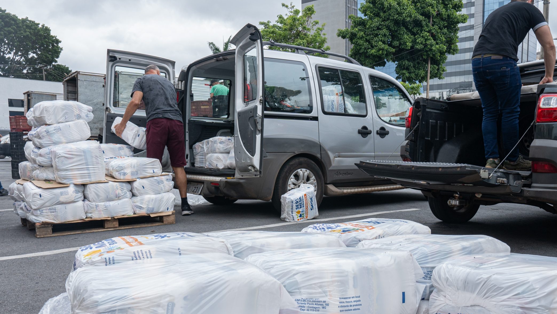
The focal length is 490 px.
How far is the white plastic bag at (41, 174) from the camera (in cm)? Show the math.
Edge pixels: (32, 174), (54, 174)
Physical size ≈ 25.0 cm
Size in pixels = 54 - 32 = 22 px
Distance = focal length * physical size / size in pixels = 490 * 25.0 / 22 = 556.8 cm
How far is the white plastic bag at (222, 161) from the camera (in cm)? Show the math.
Edge pixels: (205, 161), (234, 160)
Physical size ≈ 39.5 cm
Size in pixels = sqrt((234 - 205)^2 + (161 - 160)^2) = 29 px
Distance = focal length * physical size / size in pixels = 490 * 39.5 / 29 = 667.4 cm
